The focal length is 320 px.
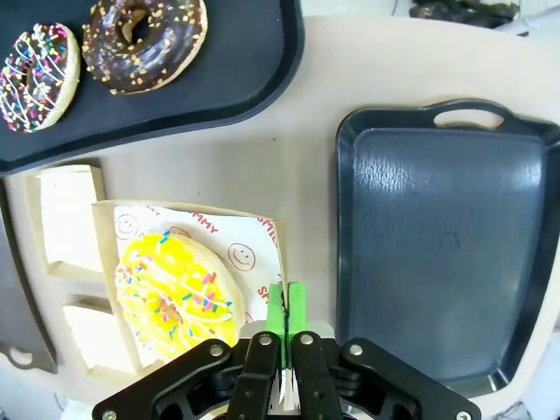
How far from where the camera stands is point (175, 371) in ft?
0.281

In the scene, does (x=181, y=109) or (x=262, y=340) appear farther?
(x=181, y=109)

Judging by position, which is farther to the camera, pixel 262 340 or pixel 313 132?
pixel 313 132

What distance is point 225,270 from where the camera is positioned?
0.157 m

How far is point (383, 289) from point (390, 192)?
0.365ft

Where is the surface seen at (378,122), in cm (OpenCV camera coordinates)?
(9.4, -9.2, 28.8)

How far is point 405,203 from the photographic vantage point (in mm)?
315

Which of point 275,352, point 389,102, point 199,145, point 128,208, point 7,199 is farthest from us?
point 7,199

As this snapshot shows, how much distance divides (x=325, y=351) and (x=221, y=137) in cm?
26.1

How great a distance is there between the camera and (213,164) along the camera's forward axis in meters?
0.326

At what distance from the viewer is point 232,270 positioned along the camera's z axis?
0.160m

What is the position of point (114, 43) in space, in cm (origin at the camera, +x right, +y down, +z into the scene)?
(-16.4, -17.1, 24.9)

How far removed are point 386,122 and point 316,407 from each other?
0.274 metres

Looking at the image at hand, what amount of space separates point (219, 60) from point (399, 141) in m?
0.201

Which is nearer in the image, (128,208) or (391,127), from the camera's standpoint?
(128,208)

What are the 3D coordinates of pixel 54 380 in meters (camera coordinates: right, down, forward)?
(-0.470, 0.339, 0.474)

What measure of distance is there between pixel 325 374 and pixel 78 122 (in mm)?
389

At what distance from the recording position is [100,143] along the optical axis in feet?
1.026

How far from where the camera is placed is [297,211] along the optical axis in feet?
1.090

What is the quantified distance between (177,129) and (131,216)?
6.37 inches

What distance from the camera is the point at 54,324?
42.3cm

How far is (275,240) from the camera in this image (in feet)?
0.502

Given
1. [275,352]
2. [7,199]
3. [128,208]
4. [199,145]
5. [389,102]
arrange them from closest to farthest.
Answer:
[275,352]
[128,208]
[389,102]
[199,145]
[7,199]
